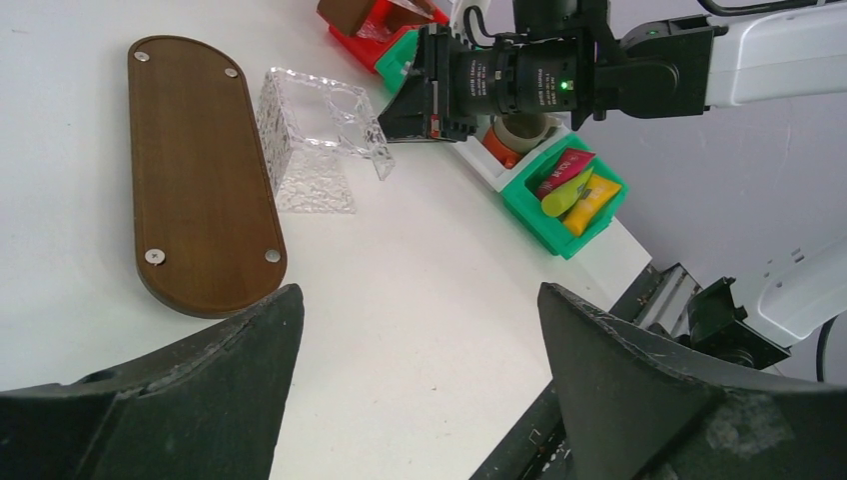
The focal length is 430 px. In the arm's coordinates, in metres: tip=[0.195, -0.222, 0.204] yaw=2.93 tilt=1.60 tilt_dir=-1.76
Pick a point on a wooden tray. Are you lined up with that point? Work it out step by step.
Wooden tray: at (210, 247)
Going straight down, the gripper lands at: (277, 447)
Error right in the image ≈ -0.083 m
Error up in the image ≈ 0.118 m
Image right, in the arm's axes = (cos(yaw), sin(yaw)) = (cos(2.93), sin(2.93)) = (-0.978, 0.210)
Image up, in the arm's axes = (-sin(yaw), cos(yaw)) = (-0.210, -0.978)
Move = error right × image right + error up × image up = -0.083 × (-0.978, 0.210) + 0.118 × (-0.210, -0.978) = (0.056, -0.133) m
New position = tip + move = (0.195, -0.222) + (0.056, -0.133) = (0.251, -0.355) m
Distance to move = √(0.056² + (-0.133)²) = 0.144 m
Lined up (within 0.02 m)? 0.144 ≥ 0.02, so no
